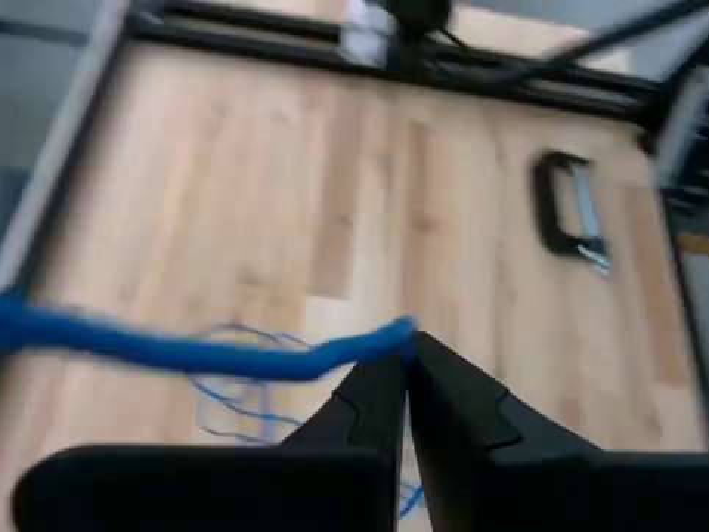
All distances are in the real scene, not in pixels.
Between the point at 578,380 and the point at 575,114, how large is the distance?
38.1 centimetres

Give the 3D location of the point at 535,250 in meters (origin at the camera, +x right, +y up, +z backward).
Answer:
(0.218, 0.019, -0.577)

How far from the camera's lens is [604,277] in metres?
0.574

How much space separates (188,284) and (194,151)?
0.171 meters

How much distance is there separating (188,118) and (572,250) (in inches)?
19.45

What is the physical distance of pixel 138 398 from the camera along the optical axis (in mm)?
455

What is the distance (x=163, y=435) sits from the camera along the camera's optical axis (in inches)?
17.53

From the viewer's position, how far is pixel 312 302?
0.516m

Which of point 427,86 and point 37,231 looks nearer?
point 37,231

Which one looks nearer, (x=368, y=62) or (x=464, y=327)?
(x=464, y=327)

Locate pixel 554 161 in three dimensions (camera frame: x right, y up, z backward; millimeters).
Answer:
(261, 136, -622)

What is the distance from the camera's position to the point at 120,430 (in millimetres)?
442

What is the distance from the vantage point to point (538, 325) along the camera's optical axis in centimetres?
53.8

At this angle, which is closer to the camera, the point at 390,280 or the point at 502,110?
the point at 390,280

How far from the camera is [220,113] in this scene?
0.600 m

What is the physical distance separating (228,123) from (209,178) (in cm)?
8.3

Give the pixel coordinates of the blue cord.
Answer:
(146, 343)

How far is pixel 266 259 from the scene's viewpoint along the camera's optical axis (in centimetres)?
52.9
